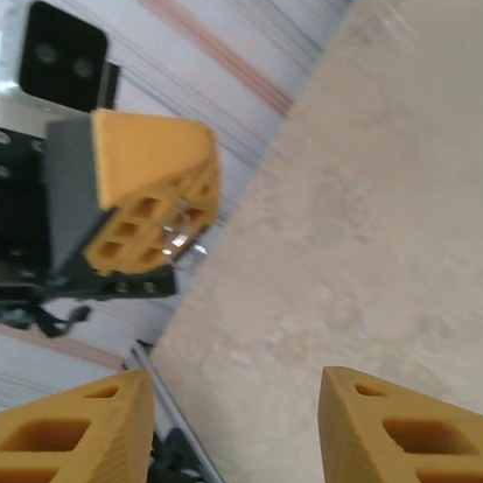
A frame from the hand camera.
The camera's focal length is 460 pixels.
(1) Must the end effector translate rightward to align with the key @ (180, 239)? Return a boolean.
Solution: false
